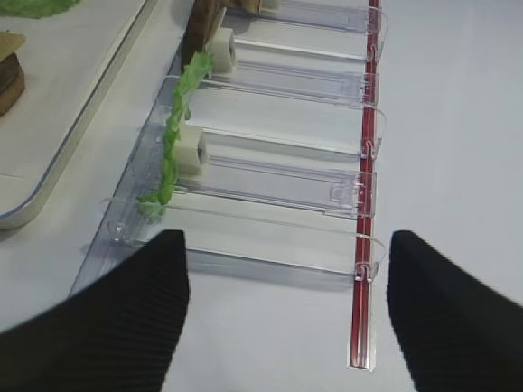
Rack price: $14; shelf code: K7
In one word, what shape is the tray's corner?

Rounded

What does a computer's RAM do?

Temporarily stores data in use

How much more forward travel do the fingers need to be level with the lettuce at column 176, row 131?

12.4 cm

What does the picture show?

A clear rack with a red strip along one side and a green leafy piece on it stands on a white surface beside a white tray, with dark gripper fingers at the bottom.

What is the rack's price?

The rack's price is $14.

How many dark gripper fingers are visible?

Two fingers

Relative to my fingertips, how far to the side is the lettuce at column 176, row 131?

left: 6.1 cm

